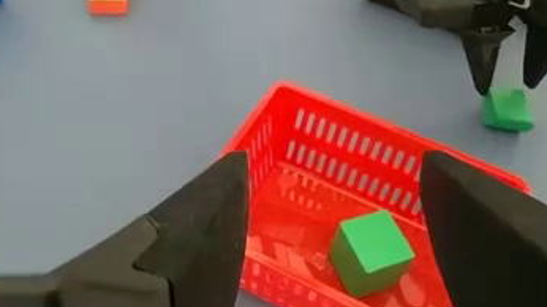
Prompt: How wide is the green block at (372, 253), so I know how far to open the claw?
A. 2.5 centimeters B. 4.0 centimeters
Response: B.

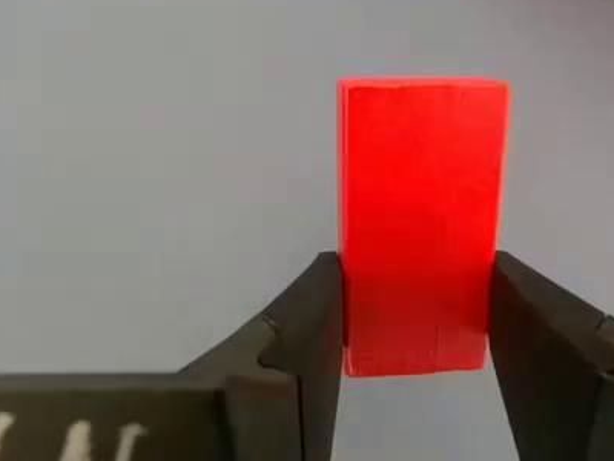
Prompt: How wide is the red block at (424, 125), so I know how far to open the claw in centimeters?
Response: 3.0 centimeters

